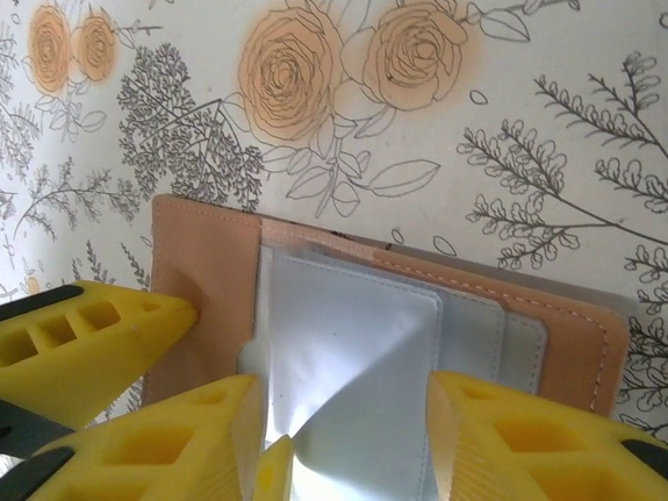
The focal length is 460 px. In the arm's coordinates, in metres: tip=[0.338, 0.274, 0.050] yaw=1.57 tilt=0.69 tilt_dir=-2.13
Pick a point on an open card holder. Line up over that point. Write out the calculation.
Open card holder: at (208, 269)
Spot straight below the gripper: (416, 344)
Error right in the picture: about -0.081 m
Error up in the picture: about 0.013 m
Picture right, in the arm's axes = (cos(yaw), sin(yaw)) = (cos(1.57), sin(1.57)) = (0.001, 1.000)
Picture up, in the arm's axes = (-sin(yaw), cos(yaw)) = (-1.000, 0.001)
Move = error right * picture right + error up * picture up = -0.081 * (0.001, 1.000) + 0.013 * (-1.000, 0.001) = (-0.013, -0.081) m
New position = tip + move = (0.338, 0.274) + (-0.013, -0.081) = (0.325, 0.193) m
Distance to move = sqrt((-0.013)^2 + (-0.081)^2) = 0.082 m
Lined up before moving (within 0.02 m)? 0.082 >= 0.02, so no
